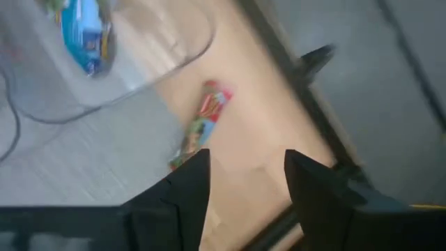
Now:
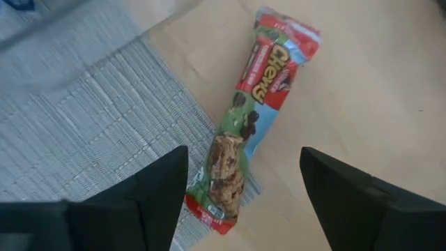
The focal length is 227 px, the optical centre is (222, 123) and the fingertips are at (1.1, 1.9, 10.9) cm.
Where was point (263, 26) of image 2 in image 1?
[207, 86]
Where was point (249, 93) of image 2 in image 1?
[201, 115]
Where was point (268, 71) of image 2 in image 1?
[210, 106]
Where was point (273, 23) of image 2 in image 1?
[211, 85]
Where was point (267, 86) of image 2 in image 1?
[209, 112]
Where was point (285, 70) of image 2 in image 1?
[217, 105]
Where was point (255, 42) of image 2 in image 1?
[204, 93]
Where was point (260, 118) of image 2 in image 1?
[207, 125]
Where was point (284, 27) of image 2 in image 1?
[218, 87]
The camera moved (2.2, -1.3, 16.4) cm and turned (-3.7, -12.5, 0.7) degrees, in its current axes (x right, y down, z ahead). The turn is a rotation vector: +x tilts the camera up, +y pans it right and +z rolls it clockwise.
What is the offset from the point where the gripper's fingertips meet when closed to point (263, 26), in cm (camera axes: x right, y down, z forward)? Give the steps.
Match in image 1: (207, 86)
Lens distortion: small
With the camera's turn undone = (207, 86) rotated by (3.7, 12.5, -0.7) degrees = (256, 70)
Parallax in y = 70 - 26 = 44 px
Pixels from centre = 70 - 123 = -53 px
Depth = (focal length * move down - pixels from centre * move ahead) / parallax = (227 * (-1.3) - (-53) * 16.4) / 44 = (-295.1 - (-869.2)) / 44 = 574.1 / 44 = 13.0 cm
Right of the camera = (x - centre x) * depth / focal length = (263 - 222) * 13.0 / 227 = 2.3 cm
Down from the camera = (y - centre y) * depth / focal length = (26 - 123) * 13.0 / 227 = -5.6 cm
From the fingertips = (right, down, depth) - fingertips = (2.3, -5.6, 13.0) - (1.1, 1.9, 10.9) = (1.2, -7.5, 2.1) cm
Between the fingers? no
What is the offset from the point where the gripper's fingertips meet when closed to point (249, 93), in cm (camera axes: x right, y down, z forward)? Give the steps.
Match in image 1: (201, 115)
Lens distortion: small
With the camera's turn undone = (201, 115) rotated by (3.7, 12.5, -0.7) degrees = (251, 100)
Parallax in y = 100 - 93 = 7 px, too small to triangulate
Depth by eye: about 12.4 cm
Right of the camera = (x - centre x) * depth / focal length = (249 - 222) * 12.4 / 227 = 1.5 cm
Down from the camera = (y - centre y) * depth / focal length = (93 - 123) * 12.4 / 227 = -1.6 cm
From the fingertips = (right, down, depth) - fingertips = (1.5, -1.6, 12.4) - (1.1, 1.9, 10.9) = (0.4, -3.5, 1.5) cm
Between the fingers? no
